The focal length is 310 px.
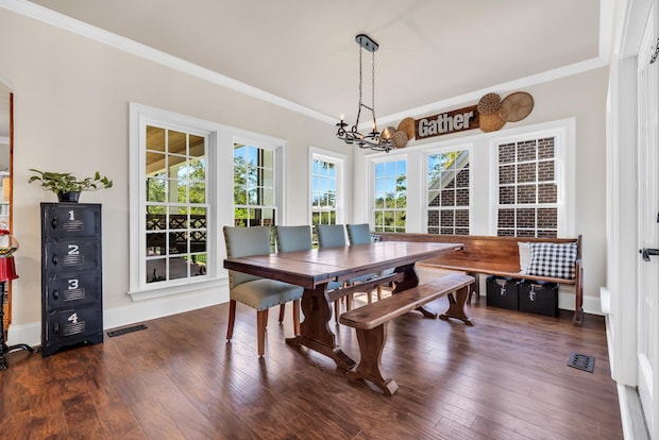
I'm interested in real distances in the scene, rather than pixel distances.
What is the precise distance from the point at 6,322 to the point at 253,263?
8.14 feet

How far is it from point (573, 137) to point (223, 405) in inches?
175

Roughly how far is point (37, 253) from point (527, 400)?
3881mm

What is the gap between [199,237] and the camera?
3.88 m

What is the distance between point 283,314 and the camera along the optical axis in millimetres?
3234

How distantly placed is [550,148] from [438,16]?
7.80 ft

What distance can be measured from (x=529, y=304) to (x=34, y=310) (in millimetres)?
4897

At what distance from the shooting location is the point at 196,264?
384cm

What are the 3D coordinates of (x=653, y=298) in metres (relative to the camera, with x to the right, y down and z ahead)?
(1.61, 0.39, 1.54)

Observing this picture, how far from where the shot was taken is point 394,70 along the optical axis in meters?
3.70

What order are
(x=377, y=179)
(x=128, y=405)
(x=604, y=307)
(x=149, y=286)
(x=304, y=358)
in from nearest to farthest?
1. (x=128, y=405)
2. (x=304, y=358)
3. (x=604, y=307)
4. (x=149, y=286)
5. (x=377, y=179)

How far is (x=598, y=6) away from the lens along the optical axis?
2.57 metres

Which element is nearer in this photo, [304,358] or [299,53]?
[304,358]

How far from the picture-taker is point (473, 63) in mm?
3532

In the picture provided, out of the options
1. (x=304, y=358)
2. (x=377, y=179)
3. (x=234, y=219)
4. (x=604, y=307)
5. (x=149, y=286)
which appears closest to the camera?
(x=304, y=358)

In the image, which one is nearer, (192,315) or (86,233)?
(86,233)

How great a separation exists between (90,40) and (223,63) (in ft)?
3.99

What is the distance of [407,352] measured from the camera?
2502 mm

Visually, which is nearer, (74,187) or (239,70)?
(74,187)

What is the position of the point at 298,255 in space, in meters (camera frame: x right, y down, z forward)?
(-0.28, 0.32, 2.74)

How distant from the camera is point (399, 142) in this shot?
5.18m

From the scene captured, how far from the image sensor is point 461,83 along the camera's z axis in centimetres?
404

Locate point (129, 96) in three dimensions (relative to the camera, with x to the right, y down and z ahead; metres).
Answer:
(-2.07, -1.28, 3.21)
